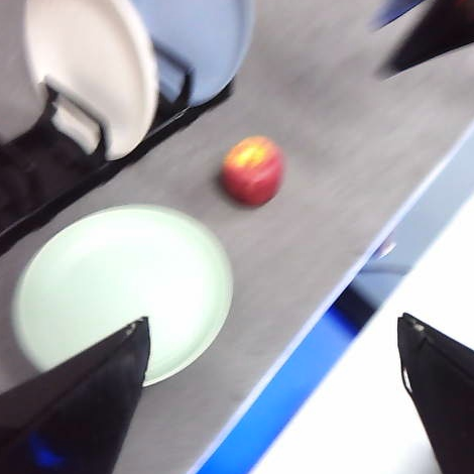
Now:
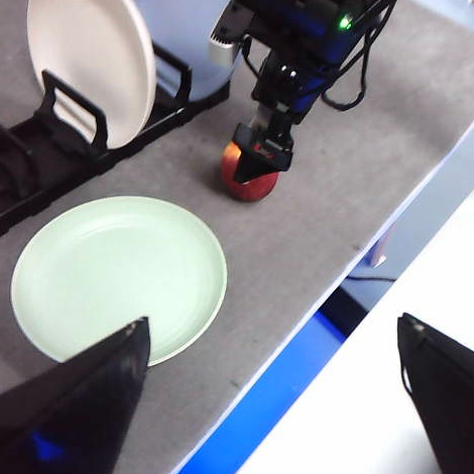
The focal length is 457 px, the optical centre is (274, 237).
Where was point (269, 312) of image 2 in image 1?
[272, 322]
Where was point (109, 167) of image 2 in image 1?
[112, 176]
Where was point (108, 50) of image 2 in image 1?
[103, 59]
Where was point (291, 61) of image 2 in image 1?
moved
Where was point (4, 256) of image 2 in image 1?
[9, 273]
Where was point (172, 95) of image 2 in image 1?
[173, 99]
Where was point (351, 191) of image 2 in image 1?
[356, 192]
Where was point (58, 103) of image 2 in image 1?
[59, 112]
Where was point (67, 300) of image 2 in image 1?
[71, 316]
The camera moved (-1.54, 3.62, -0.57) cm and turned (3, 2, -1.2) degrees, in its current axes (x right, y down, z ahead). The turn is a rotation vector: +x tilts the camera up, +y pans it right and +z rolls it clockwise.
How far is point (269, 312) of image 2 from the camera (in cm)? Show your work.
In image 1: (272, 322)
Lens distortion: small
Corrected for the turn = (272, 322) rotated by (-3, -2, 1.2) degrees = (254, 347)
Disparity in y = 347 - 312 = 35 px
Pixels from centre = 347 - 237 = 110 px
Depth = (focal length * move down - pixels from centre * move ahead) / disparity = (457 * 3.62 - 110 * (-0.57)) / 35 = (1654.34 - (-62.7)) / 35 = 1717.04 / 35 = 49.1 cm
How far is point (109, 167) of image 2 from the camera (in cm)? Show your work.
In image 1: (112, 176)
Lens distortion: small
Corrected for the turn = (112, 176) rotated by (-3, -2, 1.2) degrees = (96, 196)
Disparity in y = 196 - 167 = 29 px
Pixels from centre = 196 - 237 = -41 px
Depth = (focal length * move down - pixels from centre * move ahead) / disparity = (457 * 3.62 - (-41) * (-0.57)) / 29 = (1654.34 - 23.37) / 29 = 1630.97 / 29 = 56.2 cm
